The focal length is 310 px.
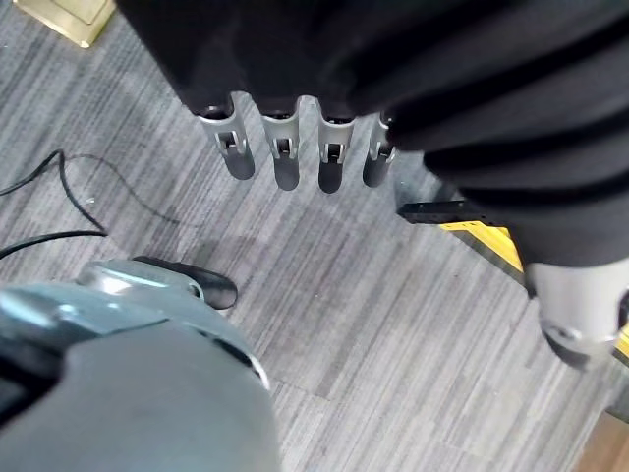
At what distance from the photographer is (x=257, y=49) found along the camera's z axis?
2.84 inches

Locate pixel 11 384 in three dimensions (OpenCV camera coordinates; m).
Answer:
(-0.100, 0.042, 0.098)

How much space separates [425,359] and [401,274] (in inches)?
8.80

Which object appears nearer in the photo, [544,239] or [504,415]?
[544,239]

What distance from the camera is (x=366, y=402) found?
70.9 centimetres

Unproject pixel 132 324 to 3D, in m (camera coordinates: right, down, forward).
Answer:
(-0.090, 0.034, 0.147)

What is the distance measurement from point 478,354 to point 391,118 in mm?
851

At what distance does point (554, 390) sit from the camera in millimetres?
902

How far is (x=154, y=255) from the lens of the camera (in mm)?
571

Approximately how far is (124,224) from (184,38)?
1.910 feet

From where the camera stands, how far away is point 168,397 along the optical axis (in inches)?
4.95

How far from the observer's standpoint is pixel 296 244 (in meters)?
0.617

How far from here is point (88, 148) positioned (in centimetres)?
53.2

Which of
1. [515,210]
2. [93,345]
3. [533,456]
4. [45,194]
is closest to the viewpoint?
[515,210]

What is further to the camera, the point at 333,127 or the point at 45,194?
the point at 45,194

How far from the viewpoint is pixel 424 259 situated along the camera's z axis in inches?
27.26

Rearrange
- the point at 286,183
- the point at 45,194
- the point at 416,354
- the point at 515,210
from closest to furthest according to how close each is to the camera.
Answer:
the point at 515,210 → the point at 286,183 → the point at 45,194 → the point at 416,354

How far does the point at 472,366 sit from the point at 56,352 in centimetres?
86.2

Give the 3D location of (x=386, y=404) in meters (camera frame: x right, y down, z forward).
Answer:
(0.153, 0.356, 0.725)

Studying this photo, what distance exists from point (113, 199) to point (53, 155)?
118 millimetres

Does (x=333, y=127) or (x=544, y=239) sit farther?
(x=333, y=127)

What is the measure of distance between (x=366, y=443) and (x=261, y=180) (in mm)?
642

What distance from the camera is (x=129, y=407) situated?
112mm
